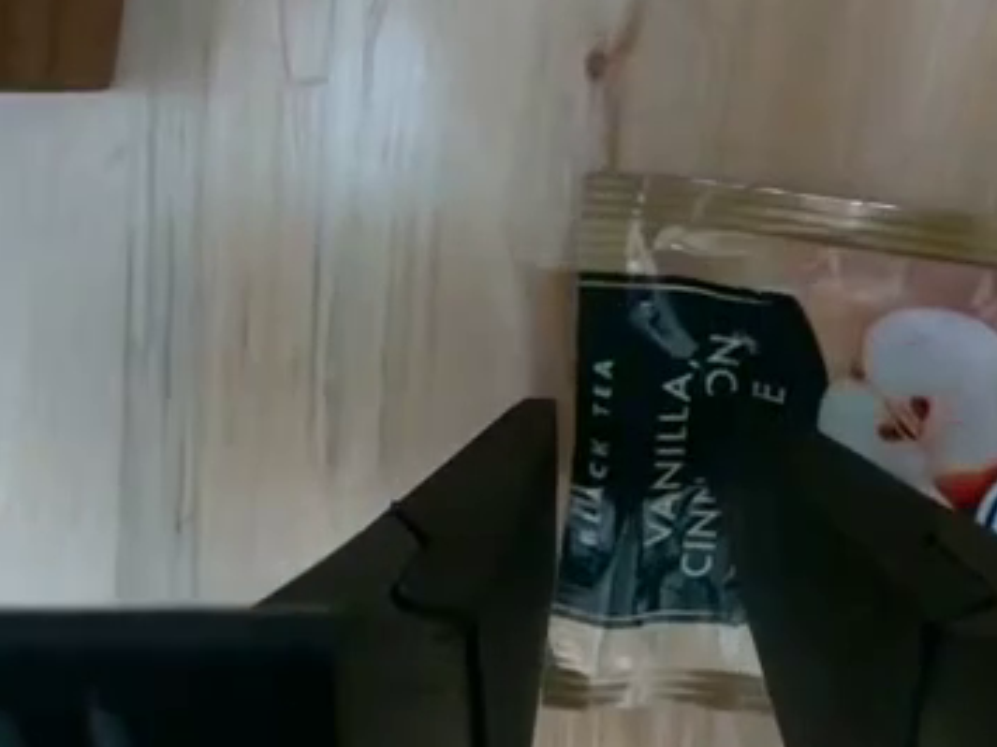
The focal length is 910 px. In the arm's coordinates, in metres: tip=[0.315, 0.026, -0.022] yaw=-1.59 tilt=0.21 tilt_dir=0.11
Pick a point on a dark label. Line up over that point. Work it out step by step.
Dark label: pixel (641, 481)
Spot straight below the gripper: (649, 439)
Error right in the image ~ -0.002 m
Error up in the image ~ 0.002 m
Image right, in the arm's axes = (cos(yaw), sin(yaw)) = (cos(-1.59), sin(-1.59)) = (-0.019, -1.000)
Image up, in the arm's axes = (-sin(yaw), cos(yaw)) = (1.000, -0.019)
Move = error right * image right + error up * image up = -0.002 * (-0.019, -1.000) + 0.002 * (1.000, -0.019) = (0.002, 0.002) m
New position = tip + move = (0.315, 0.026) + (0.002, 0.002) = (0.317, 0.028) m
Distance to move = sqrt(0.002**2 + 0.002**2) = 0.003 m
Lined up already (within 0.02 m)? 0.003 < 0.02, so yes
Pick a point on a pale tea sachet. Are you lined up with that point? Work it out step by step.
Pale tea sachet: pixel (928, 386)
Spot straight below the gripper: (649, 439)
Error right in the image ~ 0.026 m
Error up in the image ~ 0.011 m
Image right, in the arm's axes = (cos(yaw), sin(yaw)) = (cos(-1.59), sin(-1.59)) = (-0.019, -1.000)
Image up, in the arm's axes = (-sin(yaw), cos(yaw)) = (1.000, -0.019)
Move = error right * image right + error up * image up = 0.026 * (-0.019, -1.000) + 0.011 * (1.000, -0.019) = (0.011, -0.026) m
New position = tip + move = (0.315, 0.026) + (0.011, -0.026) = (0.326, 0.000) m
Distance to move = sqrt(0.011**2 + (-0.026)**2) = 0.028 m
Lined up (within 0.02 m)? 0.028 >= 0.02, so no
